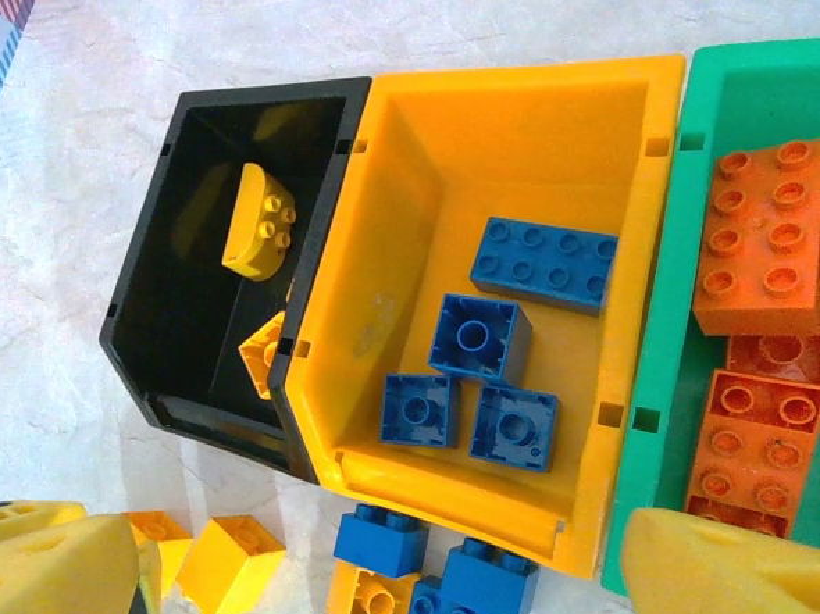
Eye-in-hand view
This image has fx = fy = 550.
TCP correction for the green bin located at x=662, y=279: 0.09 m right, 0.02 m up
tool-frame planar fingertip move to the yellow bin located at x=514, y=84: 0.05 m right, 0.07 m up
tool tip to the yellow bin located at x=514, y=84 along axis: 0.16 m
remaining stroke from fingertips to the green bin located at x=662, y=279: 0.09 m
